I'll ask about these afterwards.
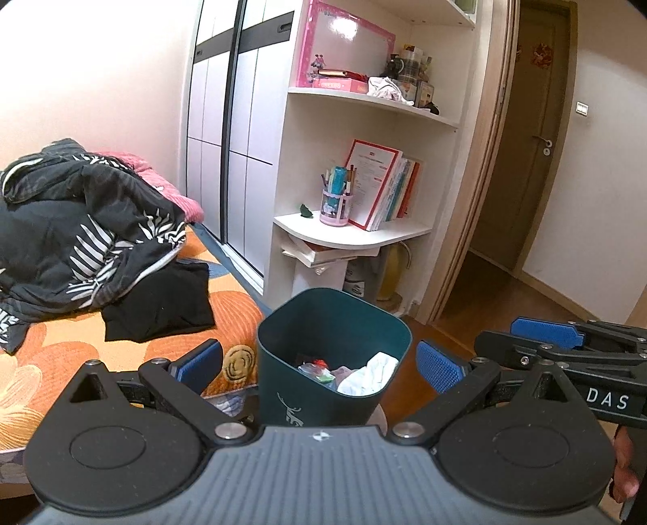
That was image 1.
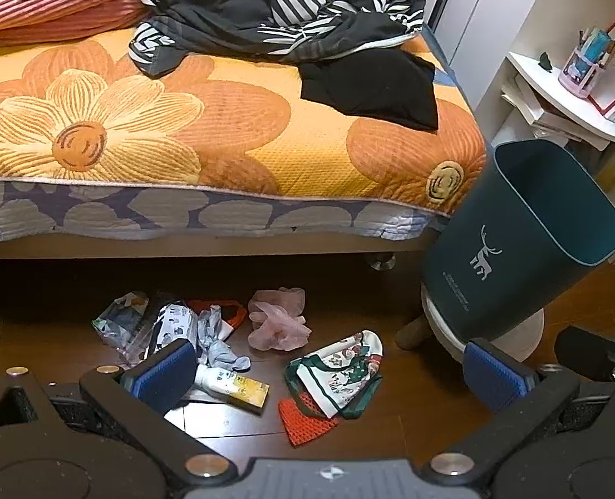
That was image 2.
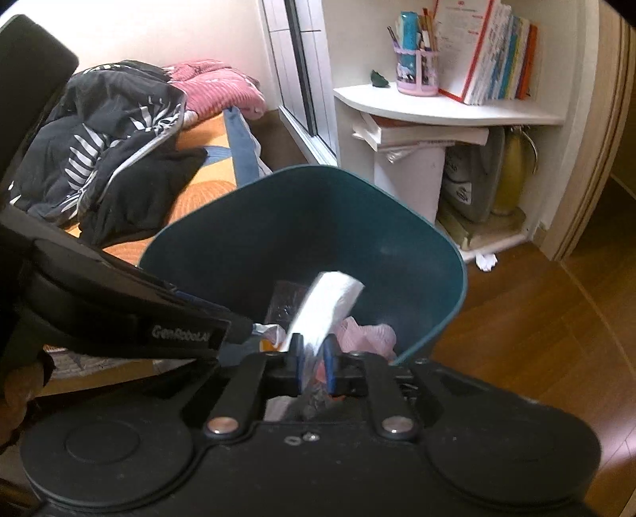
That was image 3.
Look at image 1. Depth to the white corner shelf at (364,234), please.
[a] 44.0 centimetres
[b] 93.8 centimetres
[b]
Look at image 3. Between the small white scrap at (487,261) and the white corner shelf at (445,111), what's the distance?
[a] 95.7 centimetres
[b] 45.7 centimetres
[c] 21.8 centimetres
[b]
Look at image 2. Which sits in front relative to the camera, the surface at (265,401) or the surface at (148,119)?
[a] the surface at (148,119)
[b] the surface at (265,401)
[a]
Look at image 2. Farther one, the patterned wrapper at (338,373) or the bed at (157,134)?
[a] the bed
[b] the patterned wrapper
[b]
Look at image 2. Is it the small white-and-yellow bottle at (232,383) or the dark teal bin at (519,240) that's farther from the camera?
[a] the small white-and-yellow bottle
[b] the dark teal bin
[a]
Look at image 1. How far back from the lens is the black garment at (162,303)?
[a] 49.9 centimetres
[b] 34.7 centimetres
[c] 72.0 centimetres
[a]
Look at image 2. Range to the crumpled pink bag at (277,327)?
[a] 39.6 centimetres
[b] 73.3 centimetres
[b]
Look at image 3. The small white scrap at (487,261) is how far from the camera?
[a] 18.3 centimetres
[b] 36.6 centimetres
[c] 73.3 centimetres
[c]
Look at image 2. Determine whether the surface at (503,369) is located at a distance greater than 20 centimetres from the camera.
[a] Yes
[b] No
[b]
